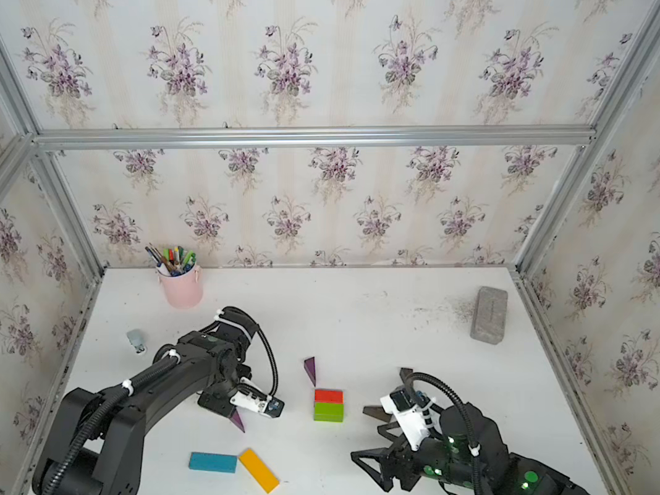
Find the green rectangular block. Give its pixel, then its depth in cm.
(322, 411), 93.9 cm
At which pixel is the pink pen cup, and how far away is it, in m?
(181, 290), 1.083 m
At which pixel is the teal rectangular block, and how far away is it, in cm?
(227, 463), 88.5 cm
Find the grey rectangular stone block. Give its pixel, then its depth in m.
(488, 318), 1.085 m
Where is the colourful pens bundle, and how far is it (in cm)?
(178, 261), 109.1 cm
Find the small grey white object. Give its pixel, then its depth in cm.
(136, 338), 103.1 cm
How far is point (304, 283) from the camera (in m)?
1.203
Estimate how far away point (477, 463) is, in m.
0.566
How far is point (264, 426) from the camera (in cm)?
93.6
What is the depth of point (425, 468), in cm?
65.4
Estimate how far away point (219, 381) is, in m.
0.678
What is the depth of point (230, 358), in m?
0.680
